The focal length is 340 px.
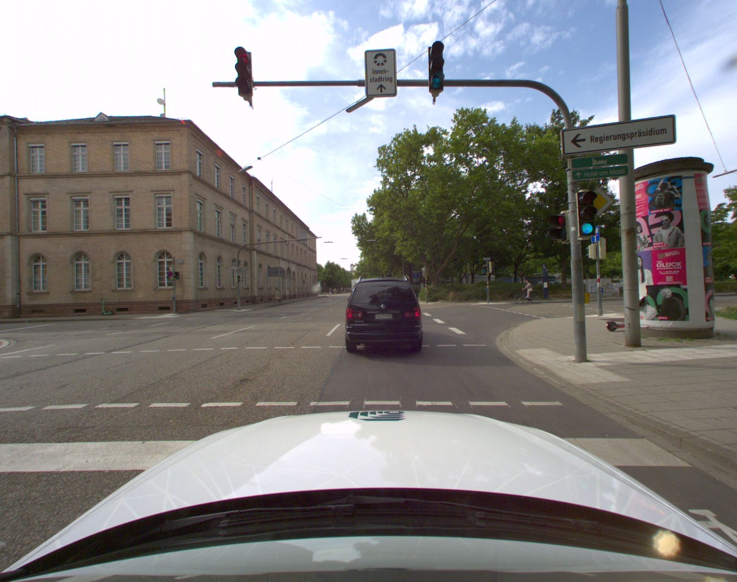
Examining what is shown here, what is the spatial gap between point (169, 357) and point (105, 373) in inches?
53.9

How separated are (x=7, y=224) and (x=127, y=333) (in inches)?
808

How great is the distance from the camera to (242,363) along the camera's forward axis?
682 centimetres

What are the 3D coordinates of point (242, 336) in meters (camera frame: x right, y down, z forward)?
(-3.96, 1.42, 10.71)

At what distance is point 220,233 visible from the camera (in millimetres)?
29617

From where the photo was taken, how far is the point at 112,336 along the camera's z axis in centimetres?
1222

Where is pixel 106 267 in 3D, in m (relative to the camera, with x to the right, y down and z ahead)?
(-18.74, -1.70, 24.32)

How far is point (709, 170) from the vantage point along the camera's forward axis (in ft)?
25.4

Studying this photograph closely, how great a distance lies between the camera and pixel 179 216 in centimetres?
2427

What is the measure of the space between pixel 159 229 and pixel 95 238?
4453 millimetres

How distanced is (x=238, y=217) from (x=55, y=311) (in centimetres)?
1574

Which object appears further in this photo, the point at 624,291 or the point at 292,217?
the point at 292,217

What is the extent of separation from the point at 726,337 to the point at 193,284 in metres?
26.9

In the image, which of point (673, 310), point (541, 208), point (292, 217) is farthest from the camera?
point (292, 217)

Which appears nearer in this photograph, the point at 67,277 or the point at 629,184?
the point at 629,184

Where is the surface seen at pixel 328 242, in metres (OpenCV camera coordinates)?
(-5.94, -7.15, 49.68)

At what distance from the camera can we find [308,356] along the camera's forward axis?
7.37 m

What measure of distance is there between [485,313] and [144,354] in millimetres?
14008

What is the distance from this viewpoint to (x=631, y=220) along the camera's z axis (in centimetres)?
838

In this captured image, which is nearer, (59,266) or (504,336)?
(504,336)

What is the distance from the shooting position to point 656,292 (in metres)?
7.85

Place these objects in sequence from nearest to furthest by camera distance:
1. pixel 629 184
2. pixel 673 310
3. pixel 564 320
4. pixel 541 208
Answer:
pixel 673 310
pixel 629 184
pixel 564 320
pixel 541 208

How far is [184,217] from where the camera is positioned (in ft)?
79.3
